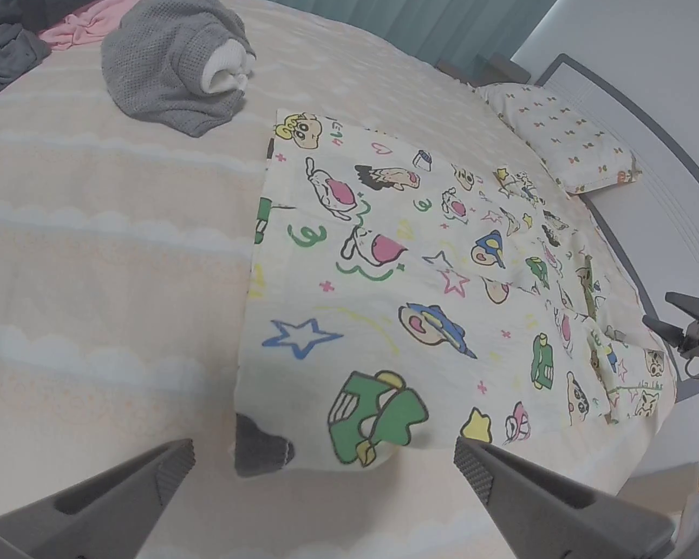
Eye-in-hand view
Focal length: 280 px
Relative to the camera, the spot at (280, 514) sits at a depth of 8.8 centimetres.
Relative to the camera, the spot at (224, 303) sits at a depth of 13.0 centimetres.
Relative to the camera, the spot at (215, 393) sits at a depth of 10.5 centimetres.
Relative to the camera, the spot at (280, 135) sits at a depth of 22.2 centimetres.
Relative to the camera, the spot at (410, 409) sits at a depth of 10.8 centimetres.
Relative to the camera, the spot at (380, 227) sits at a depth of 20.9 centimetres.
